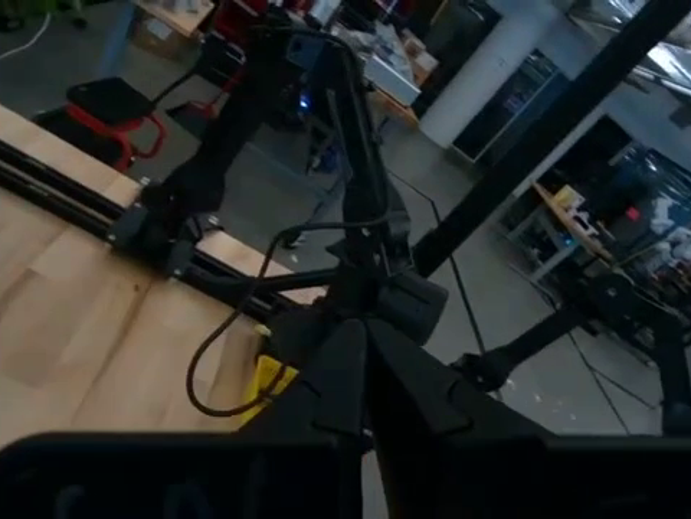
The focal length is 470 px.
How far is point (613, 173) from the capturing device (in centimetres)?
535.9

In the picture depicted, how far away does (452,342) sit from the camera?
3.12 meters

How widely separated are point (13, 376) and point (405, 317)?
42.0 centimetres

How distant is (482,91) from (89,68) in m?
4.20

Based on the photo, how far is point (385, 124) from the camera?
97.00 inches

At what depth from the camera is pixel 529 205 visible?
5.86 m

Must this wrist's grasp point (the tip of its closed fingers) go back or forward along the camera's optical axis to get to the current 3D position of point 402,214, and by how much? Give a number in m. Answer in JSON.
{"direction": "forward", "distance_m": 0.427}

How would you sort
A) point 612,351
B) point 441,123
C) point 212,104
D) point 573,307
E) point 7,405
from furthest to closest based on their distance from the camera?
point 441,123 > point 612,351 > point 212,104 > point 573,307 > point 7,405

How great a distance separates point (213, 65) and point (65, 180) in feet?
10.18

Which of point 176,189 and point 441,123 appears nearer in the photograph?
point 176,189

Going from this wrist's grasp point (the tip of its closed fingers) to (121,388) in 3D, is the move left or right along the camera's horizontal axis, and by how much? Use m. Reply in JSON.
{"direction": "left", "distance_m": 0.273}

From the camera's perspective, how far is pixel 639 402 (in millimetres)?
4431

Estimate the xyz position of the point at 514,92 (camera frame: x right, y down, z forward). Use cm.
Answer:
(196.1, -193.2, 549.4)

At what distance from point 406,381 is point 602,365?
5.14 meters

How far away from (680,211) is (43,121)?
5892 mm

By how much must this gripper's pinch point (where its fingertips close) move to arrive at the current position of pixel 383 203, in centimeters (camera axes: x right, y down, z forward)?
(3.5, -8.0, 40.0)

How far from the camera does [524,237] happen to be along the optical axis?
5695 millimetres

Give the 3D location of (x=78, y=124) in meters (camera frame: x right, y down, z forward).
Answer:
(-1.171, -0.590, 1.988)

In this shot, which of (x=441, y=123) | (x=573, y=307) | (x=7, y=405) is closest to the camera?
(x=7, y=405)

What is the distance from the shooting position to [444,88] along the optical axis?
17.963 ft

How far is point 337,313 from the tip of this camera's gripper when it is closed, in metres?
0.44

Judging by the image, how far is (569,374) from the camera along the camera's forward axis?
12.791ft

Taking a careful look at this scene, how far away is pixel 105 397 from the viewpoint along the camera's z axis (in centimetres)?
52.2

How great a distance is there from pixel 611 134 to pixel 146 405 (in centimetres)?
598.4

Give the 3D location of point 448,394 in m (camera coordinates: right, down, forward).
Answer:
(0.015, 0.020, 0.069)

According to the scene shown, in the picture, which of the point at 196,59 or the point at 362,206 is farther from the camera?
the point at 196,59

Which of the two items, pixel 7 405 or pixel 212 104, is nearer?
pixel 7 405
